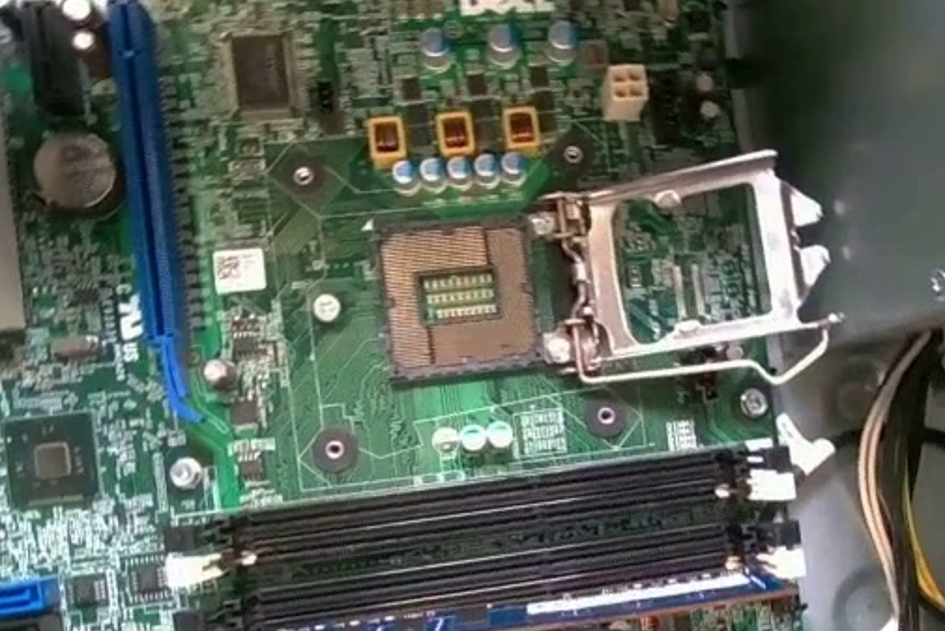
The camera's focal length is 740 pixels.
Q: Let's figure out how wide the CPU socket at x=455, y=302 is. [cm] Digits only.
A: 3.9
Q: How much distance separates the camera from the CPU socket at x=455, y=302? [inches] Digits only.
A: 8.0
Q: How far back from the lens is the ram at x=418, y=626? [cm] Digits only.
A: 18.4
